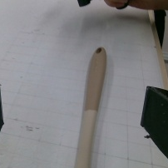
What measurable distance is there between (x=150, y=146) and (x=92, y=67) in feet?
0.401

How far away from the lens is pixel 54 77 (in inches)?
10.19

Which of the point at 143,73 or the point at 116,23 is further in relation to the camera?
the point at 116,23

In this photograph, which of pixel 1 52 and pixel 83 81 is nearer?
pixel 83 81

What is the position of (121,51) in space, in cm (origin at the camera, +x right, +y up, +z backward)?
(5.9, 5.4, -31.1)

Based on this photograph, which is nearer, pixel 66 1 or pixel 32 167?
pixel 32 167

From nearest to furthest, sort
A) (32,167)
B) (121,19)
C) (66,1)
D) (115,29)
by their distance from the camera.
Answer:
(32,167)
(115,29)
(121,19)
(66,1)

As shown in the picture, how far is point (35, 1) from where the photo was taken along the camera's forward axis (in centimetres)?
40.1

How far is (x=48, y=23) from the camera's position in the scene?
1.143 ft

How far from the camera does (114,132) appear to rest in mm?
214

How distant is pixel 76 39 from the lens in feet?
1.056

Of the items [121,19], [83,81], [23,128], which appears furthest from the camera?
[121,19]

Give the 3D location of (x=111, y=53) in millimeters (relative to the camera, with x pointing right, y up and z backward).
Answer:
(42, 49, -304)

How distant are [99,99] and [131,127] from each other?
5.0 cm

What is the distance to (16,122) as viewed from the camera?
207 millimetres

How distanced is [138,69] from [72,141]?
0.153 meters

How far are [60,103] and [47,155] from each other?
0.068m

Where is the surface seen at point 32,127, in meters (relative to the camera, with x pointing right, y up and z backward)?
(-0.060, -0.052, -0.205)

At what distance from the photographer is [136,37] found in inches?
13.34

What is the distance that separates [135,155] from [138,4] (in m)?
0.267

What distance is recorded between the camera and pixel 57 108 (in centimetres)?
22.7

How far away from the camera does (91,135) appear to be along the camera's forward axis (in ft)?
0.679

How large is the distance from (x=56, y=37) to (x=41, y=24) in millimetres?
50
